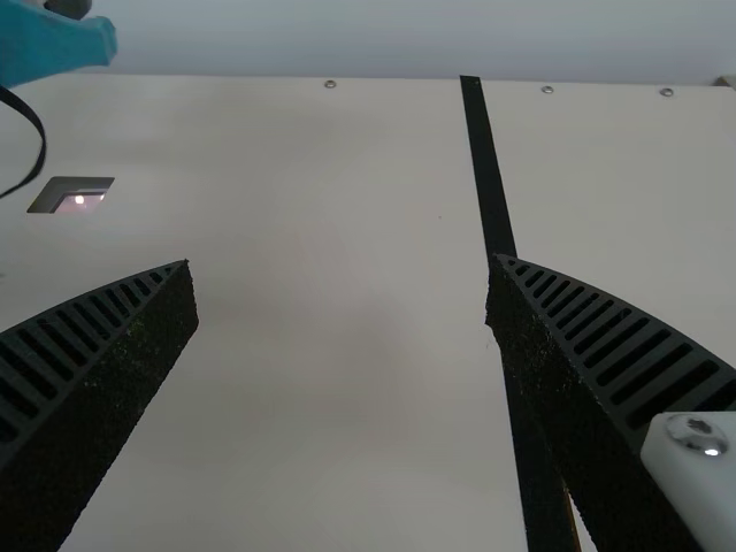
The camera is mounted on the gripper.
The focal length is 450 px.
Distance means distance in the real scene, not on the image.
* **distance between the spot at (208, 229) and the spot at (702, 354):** 14.7 inches.
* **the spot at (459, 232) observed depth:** 15.3 inches.
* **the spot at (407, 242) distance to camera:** 15.0 inches.
